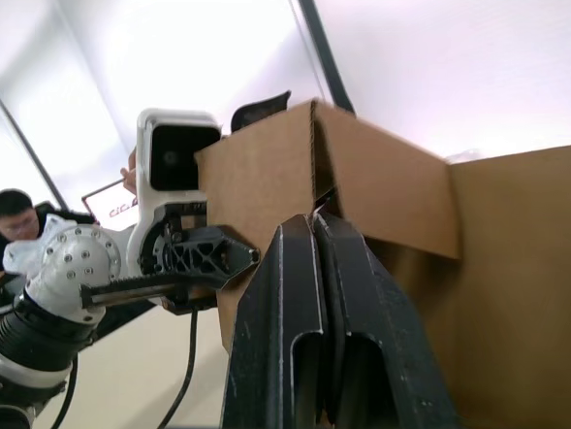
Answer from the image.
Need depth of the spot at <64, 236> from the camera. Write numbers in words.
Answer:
twenty-seven centimetres
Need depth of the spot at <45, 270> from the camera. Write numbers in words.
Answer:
twenty-six centimetres
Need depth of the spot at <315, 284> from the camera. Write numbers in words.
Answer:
seven centimetres
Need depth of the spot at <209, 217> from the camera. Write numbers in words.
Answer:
nineteen centimetres
